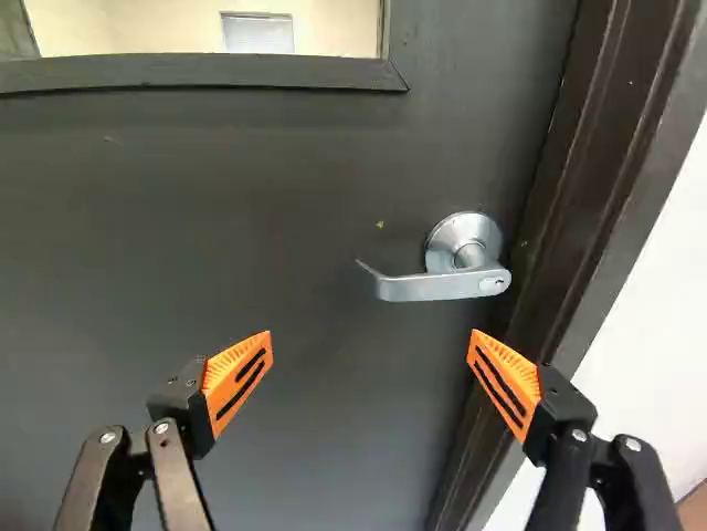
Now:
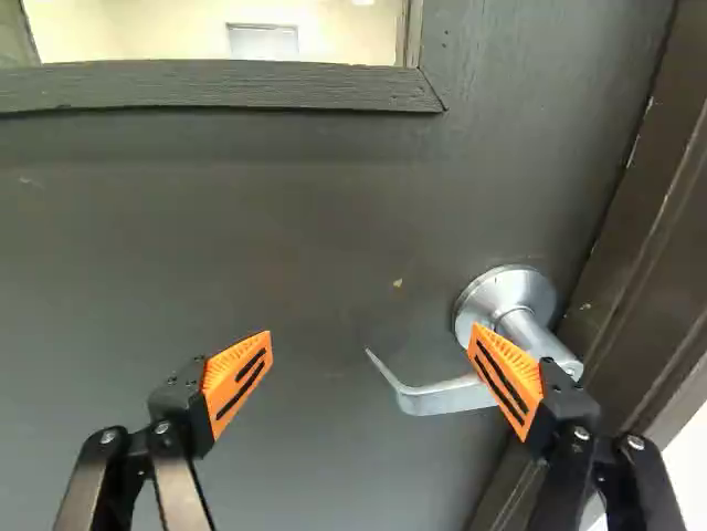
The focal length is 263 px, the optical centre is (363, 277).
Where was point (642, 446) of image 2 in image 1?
on the gripper
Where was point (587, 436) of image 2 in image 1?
on the gripper
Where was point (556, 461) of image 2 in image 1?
on the gripper
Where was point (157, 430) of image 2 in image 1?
on the gripper
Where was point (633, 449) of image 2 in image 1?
on the gripper
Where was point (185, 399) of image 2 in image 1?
on the gripper
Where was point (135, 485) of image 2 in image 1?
on the gripper
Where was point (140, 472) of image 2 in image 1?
on the gripper
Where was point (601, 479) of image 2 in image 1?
on the gripper
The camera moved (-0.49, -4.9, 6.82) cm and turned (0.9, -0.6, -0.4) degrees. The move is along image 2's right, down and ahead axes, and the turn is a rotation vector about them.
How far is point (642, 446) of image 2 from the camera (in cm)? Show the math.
Same point in image 1: it moves with the camera, so can't triangulate
Depth by eye ≈ 9.5 cm
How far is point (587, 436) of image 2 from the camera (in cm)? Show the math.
Same point in image 1: it moves with the camera, so can't triangulate
Depth by eye ≈ 10.4 cm
